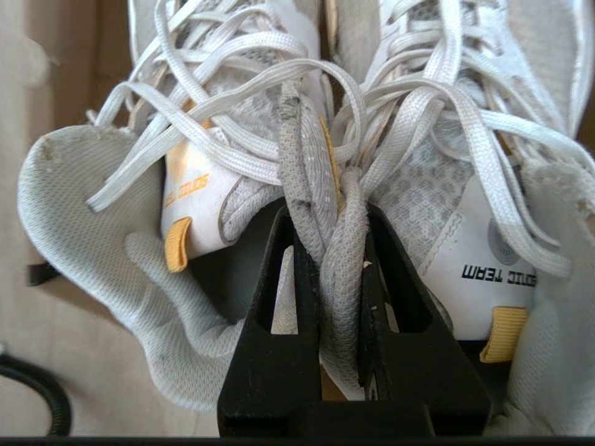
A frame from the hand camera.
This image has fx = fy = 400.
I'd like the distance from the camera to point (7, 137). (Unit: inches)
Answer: About 16.1 in.
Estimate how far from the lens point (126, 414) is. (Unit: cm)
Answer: About 44.5 cm.
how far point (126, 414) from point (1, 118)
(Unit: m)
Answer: About 0.344 m.
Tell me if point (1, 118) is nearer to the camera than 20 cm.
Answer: No.
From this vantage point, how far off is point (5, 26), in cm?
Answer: About 37.1 cm.
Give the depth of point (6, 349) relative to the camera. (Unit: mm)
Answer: About 478 mm.
